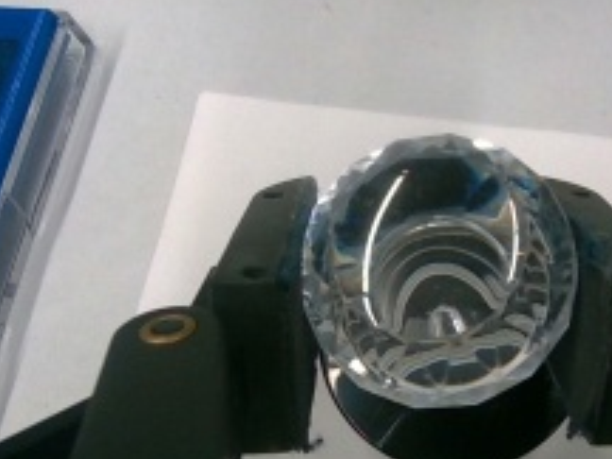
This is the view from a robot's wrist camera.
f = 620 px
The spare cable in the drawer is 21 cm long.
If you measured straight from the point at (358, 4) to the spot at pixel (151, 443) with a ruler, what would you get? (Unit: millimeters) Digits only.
135
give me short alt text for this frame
Clear faceted object between dark gripper jaws
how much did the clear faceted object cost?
Can't tell its price from the photo.
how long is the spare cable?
21 cm
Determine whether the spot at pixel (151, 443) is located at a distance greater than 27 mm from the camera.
Yes.
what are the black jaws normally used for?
Gripping and holding objects
